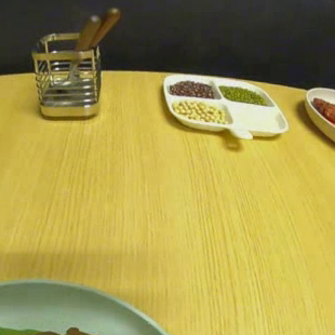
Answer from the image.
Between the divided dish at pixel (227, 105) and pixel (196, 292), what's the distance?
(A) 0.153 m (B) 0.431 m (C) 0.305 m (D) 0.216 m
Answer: C
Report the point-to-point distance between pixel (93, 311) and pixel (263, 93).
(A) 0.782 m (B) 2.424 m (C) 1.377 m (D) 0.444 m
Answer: D
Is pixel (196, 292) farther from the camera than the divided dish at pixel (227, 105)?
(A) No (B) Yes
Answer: A
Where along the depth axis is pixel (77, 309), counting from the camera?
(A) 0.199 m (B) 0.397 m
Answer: A
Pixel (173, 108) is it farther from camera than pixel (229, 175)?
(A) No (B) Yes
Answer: B
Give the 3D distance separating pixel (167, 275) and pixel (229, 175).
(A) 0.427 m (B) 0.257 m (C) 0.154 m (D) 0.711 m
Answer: C
